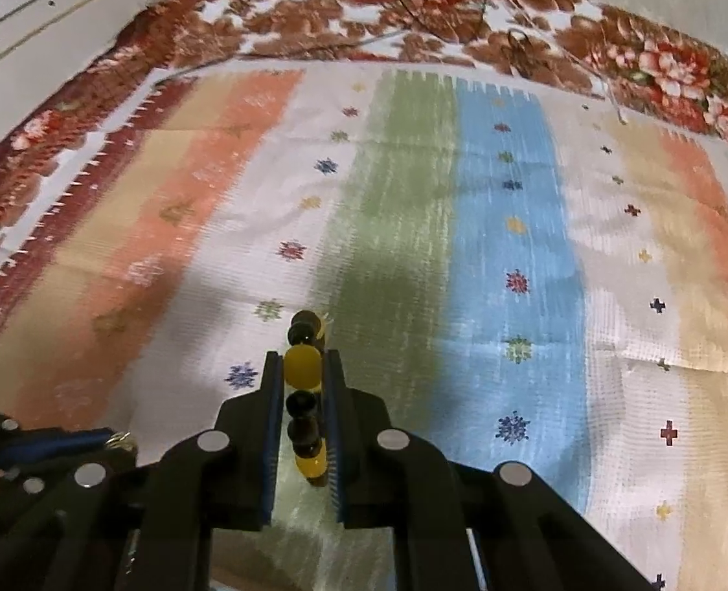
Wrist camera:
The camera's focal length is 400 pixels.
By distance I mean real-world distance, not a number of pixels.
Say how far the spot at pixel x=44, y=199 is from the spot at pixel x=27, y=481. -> About 0.485 m.
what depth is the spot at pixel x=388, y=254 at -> About 0.331 m.
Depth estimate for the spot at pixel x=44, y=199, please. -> About 0.396 m.
